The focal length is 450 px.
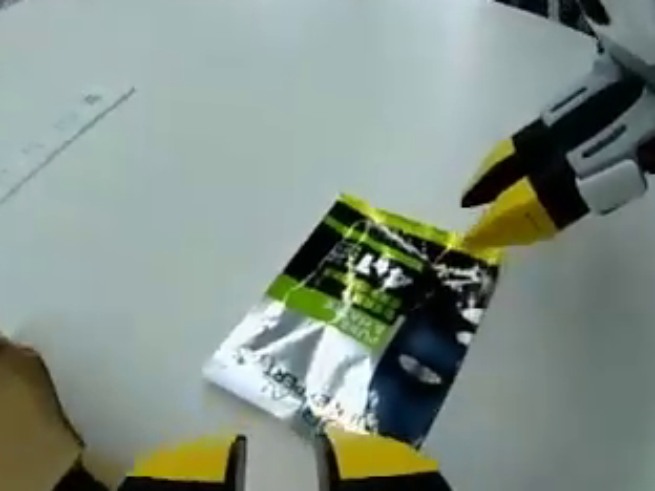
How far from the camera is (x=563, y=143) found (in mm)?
209

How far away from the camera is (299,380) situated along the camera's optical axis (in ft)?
0.751

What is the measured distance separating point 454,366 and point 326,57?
33.5 cm

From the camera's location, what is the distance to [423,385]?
228 millimetres

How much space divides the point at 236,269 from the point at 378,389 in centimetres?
11.4

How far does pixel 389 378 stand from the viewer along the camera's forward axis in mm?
230

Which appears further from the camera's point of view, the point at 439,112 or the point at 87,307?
the point at 439,112

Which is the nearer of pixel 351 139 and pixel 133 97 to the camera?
pixel 351 139

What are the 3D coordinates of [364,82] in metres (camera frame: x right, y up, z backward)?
(0.037, 0.154, -0.402)

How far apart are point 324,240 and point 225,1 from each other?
0.440 meters

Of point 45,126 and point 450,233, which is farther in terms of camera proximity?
point 45,126

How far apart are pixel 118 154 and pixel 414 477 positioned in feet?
1.132

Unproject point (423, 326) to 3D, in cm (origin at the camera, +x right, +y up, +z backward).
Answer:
(5.5, -4.6, -24.9)

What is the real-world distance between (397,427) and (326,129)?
240 mm

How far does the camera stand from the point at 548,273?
27.3cm

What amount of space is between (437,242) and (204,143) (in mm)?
199

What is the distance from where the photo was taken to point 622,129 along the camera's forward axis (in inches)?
6.64

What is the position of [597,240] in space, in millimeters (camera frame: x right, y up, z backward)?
(205, 3, -291)

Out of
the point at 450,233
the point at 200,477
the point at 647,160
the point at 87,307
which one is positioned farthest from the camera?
the point at 450,233

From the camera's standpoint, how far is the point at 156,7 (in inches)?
21.33

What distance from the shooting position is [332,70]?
16.37 inches

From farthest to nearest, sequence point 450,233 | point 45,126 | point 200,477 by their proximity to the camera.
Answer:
1. point 45,126
2. point 450,233
3. point 200,477

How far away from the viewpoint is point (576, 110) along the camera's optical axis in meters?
0.204
